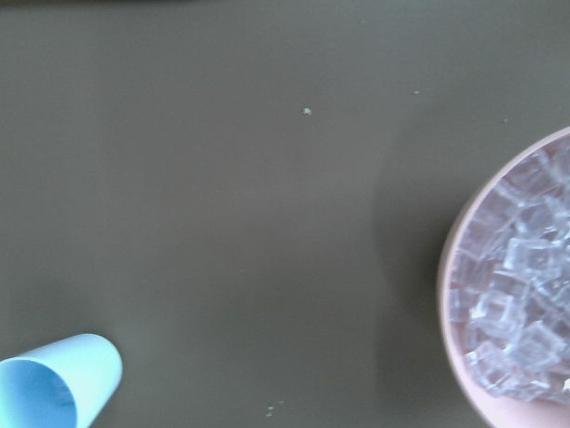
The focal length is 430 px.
### Has the spot at 426,208 got more than 9 inches of space between it and the camera? Write 1 for yes and 0 for no.
1

### Camera-to-spot at 202,421 range in inches?
approximately 13.9 inches

### Can you tell how far the spot at 203,70 is from the camera in inches?
approximately 13.4 inches

### distance from camera to the spot at 539,97 in inches?
approximately 12.6 inches

